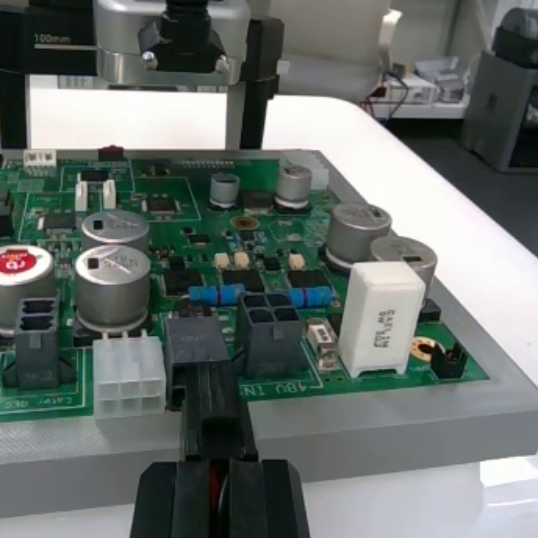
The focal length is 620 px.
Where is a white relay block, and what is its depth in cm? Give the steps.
Position in the image: (380, 315)
Endpoints: (369, 371), (391, 262)
Apparent span = sqrt((391 - 369)^2 + (371 - 262)^2) = 111 px
Actual span: about 2.5 cm
Distance from the camera = focal length * actual span / apparent span = 620 * 2.5 / 111 = 14.0 cm
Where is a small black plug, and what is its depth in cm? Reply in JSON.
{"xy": [213, 407], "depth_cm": 11.3}
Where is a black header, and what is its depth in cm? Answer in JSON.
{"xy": [196, 340], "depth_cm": 13.3}
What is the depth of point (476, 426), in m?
0.132
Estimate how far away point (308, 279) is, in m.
0.175
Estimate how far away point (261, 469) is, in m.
0.100
